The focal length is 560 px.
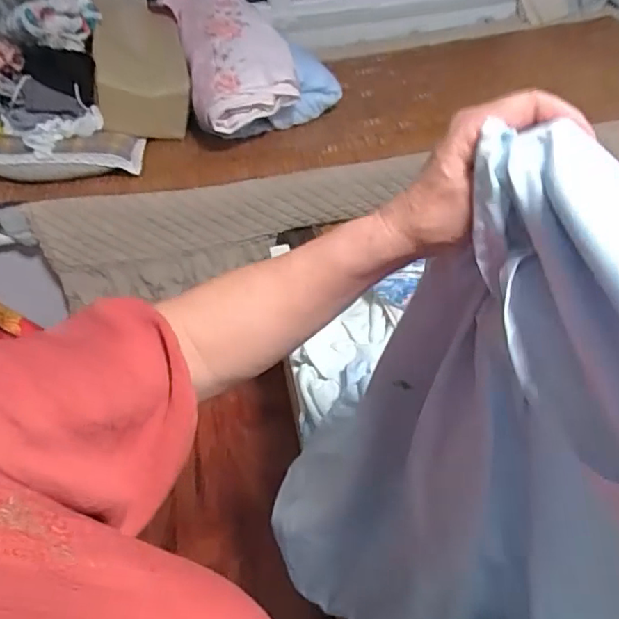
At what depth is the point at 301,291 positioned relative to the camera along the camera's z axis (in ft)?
1.28

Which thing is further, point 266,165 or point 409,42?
point 409,42

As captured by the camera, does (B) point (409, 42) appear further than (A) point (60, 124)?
Yes

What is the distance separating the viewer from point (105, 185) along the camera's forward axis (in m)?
1.27

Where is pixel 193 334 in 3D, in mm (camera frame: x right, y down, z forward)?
(-83, 18, 398)

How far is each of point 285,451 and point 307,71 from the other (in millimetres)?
1046

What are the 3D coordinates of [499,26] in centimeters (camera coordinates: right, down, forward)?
(59.2, -88.2, 176.0)

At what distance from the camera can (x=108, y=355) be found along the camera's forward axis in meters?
0.36

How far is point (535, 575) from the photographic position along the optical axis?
562 mm

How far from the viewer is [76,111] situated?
1.30 meters

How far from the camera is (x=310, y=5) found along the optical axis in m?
1.90

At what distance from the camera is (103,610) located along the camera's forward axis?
0.24 metres

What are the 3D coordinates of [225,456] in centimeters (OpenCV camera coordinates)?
(-25.2, 44.3, 166.5)

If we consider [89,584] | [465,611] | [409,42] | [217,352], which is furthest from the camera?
[409,42]

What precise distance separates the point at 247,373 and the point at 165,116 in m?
1.17

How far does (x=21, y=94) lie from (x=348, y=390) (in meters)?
1.00

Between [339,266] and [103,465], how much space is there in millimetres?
195

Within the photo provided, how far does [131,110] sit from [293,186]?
470mm

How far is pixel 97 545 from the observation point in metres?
0.27

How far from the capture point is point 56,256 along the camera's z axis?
54.70 inches

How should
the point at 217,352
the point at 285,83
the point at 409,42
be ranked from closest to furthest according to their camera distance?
the point at 217,352 → the point at 285,83 → the point at 409,42

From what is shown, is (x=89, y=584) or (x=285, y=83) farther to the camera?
(x=285, y=83)

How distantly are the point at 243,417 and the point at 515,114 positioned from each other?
4.631 ft
